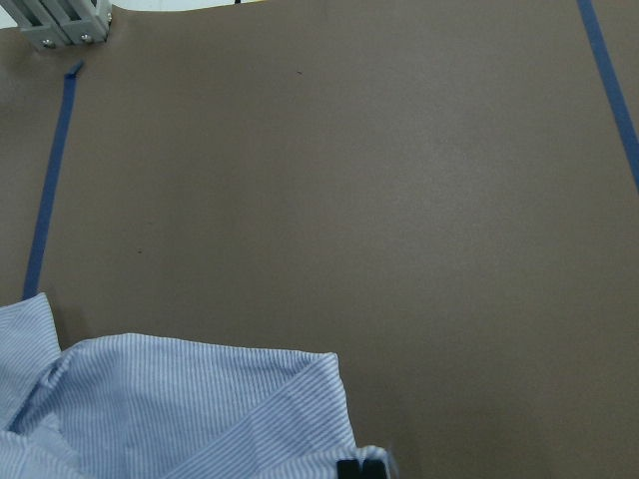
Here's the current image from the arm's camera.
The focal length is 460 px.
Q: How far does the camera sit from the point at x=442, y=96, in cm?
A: 32.5cm.
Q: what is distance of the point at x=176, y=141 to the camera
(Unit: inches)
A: 13.3in.
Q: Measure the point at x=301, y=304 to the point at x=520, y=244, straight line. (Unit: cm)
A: 13.7cm.
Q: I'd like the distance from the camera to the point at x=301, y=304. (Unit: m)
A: 0.280m.
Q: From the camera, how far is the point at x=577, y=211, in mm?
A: 282mm.
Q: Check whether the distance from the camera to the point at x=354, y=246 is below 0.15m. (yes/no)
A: No.
